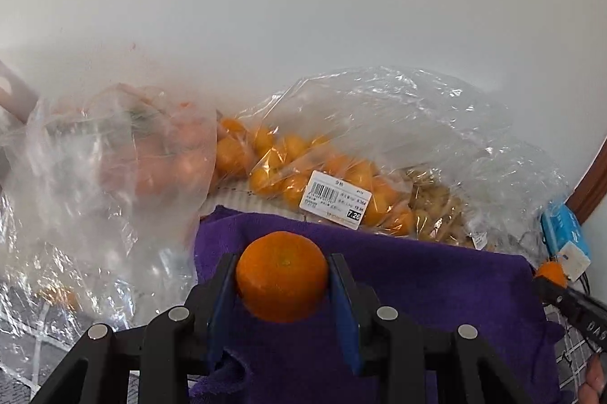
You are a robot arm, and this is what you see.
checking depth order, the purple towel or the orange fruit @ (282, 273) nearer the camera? The orange fruit.
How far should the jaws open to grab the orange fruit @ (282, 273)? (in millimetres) 35 mm.
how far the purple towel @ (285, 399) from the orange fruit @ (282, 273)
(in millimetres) 105 mm.
